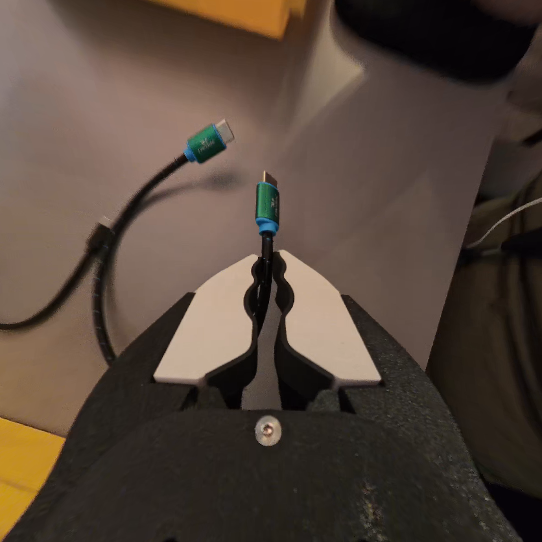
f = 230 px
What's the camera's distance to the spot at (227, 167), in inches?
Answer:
Depth: 8.3 inches.
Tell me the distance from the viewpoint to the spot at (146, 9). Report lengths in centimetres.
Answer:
Approximately 21.9 centimetres.
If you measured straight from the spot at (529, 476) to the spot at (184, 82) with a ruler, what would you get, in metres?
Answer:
The distance is about 0.494 metres.
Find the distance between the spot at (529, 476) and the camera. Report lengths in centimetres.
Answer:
The spot at (529, 476) sits about 21.4 centimetres away.
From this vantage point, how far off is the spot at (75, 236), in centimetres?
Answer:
Looks like 20.5 centimetres.
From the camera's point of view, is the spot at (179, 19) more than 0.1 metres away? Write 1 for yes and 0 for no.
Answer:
1
